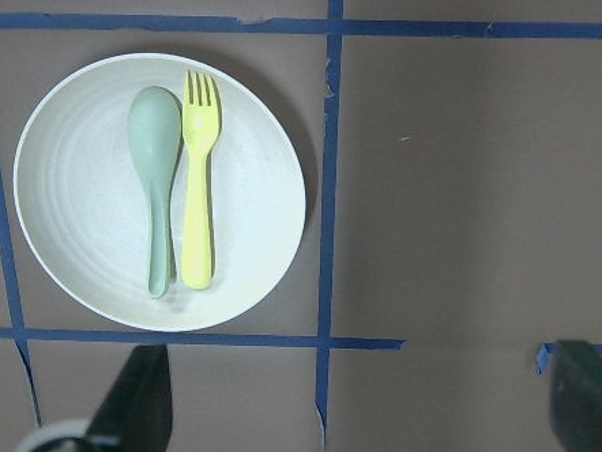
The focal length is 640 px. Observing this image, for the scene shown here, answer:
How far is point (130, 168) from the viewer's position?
0.45m

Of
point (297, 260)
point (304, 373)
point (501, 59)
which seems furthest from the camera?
point (304, 373)

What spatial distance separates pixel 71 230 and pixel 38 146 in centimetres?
6.6

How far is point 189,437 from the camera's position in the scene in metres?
0.54

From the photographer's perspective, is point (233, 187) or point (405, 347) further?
point (405, 347)

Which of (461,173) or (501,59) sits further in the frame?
(461,173)

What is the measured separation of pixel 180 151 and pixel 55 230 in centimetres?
10.6

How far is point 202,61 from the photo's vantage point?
0.42 metres

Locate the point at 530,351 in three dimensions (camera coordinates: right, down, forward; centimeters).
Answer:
(17.7, 9.7, 49.0)

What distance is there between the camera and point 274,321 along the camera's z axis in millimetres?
491

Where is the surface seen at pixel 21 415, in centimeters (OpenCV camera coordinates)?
(-23.0, 15.6, 53.5)

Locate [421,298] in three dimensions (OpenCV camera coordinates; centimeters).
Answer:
(9.0, 5.4, 47.8)

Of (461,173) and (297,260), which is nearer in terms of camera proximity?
(461,173)

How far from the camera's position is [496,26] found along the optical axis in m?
0.40

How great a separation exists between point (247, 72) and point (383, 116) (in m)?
0.10

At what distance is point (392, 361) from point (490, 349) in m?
0.08

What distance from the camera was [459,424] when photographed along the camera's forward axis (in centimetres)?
51.9

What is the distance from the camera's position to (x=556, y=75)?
41.1 cm

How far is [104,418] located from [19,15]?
376mm

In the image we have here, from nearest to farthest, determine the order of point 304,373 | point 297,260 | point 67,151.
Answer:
point 67,151, point 297,260, point 304,373

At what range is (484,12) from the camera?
39.8 centimetres

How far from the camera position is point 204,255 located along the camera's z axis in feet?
1.49

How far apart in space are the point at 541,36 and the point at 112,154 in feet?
0.97
